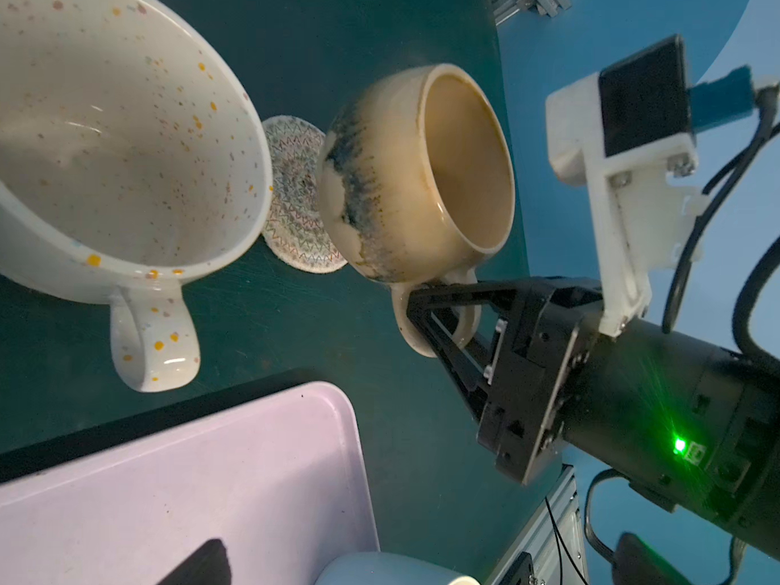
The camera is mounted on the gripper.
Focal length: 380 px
required lateral move for the cream speckled mug at pixel [83, 132]:
Left
the mustard-yellow ceramic mug at pixel [415, 174] offset above or below gripper aim (wrist camera):
Up by 7.0 cm
sideways move to the grey woven round coaster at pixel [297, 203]:
Left by 8.5 cm
Camera frame vertical offset sign from the gripper's centerline for the cream speckled mug at pixel [83, 132]:
Up
